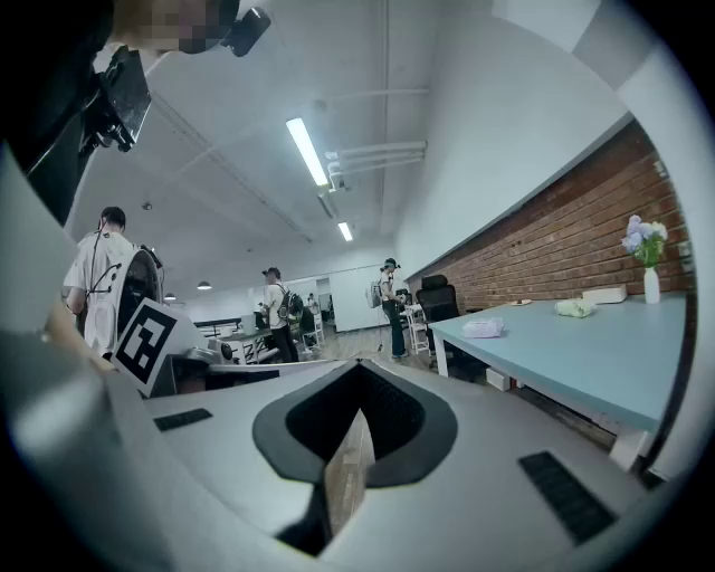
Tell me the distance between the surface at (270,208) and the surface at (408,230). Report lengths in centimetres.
315.7 centimetres.
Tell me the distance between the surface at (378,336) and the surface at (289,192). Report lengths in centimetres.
396.1 centimetres.
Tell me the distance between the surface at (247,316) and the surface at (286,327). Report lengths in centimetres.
63.4 centimetres.
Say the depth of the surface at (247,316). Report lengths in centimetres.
227.0 centimetres.
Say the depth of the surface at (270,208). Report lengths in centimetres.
338.8 centimetres.
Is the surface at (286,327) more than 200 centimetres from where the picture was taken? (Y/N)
Y.
